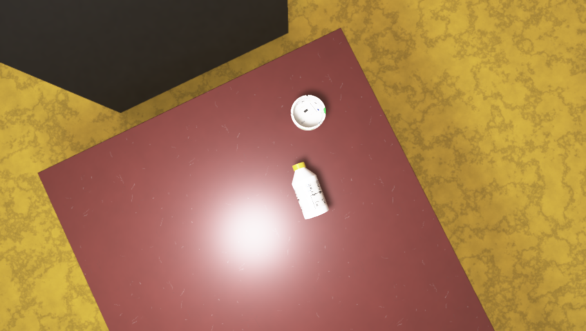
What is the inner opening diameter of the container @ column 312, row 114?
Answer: approximately 76 millimetres
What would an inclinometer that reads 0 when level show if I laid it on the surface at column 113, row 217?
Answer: approximately 0 deg
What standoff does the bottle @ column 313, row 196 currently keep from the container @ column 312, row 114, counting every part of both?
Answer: approximately 79 millimetres
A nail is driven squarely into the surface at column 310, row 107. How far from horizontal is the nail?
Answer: approximately 90 deg
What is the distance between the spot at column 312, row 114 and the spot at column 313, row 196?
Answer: approximately 214 millimetres
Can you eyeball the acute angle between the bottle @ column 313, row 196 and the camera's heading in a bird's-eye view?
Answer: approximately 22 deg
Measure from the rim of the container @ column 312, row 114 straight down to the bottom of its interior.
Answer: approximately 35 millimetres
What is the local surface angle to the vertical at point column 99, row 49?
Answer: approximately 0 deg
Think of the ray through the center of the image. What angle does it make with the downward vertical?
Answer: approximately 3 deg
